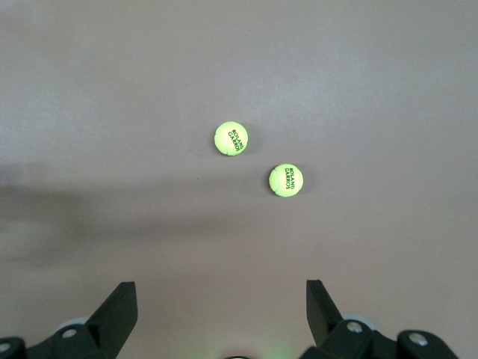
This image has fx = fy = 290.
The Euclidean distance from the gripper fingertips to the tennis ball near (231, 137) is 43.0 cm.
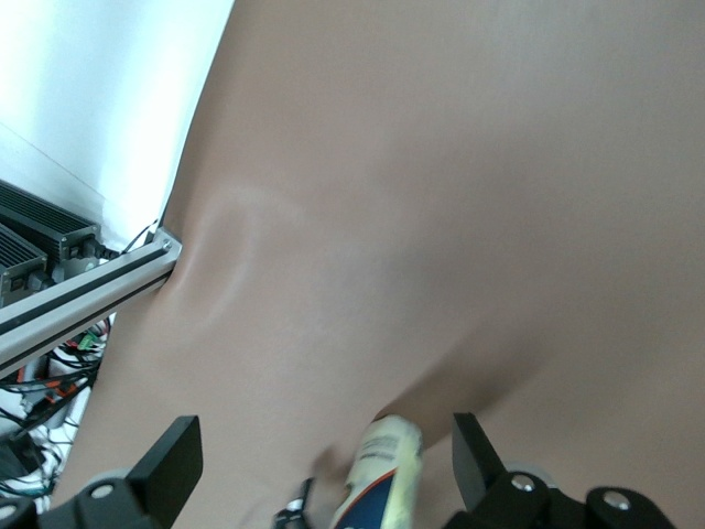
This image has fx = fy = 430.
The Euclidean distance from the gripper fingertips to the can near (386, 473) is 31.3 cm.
